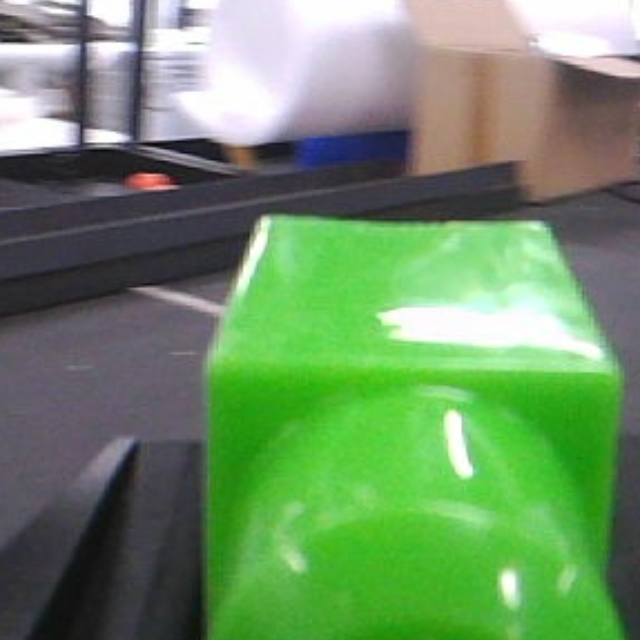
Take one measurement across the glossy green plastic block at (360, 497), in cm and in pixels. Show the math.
True size ~ 3.6 cm
Edges: (206, 497), (614, 497)
Size in the image = 614 - 206 = 408 px
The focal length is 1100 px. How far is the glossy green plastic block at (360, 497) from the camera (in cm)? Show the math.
Depth = focal length * true size / size in the image = 1100 * 3.6 / 408 = 9.7 cm
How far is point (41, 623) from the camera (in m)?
0.079
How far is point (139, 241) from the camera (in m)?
1.310
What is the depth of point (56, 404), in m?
0.935
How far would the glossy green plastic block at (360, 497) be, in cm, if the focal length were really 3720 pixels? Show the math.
Depth = focal length * true size / size in the image = 3720 * 3.6 / 408 = 32.8 cm
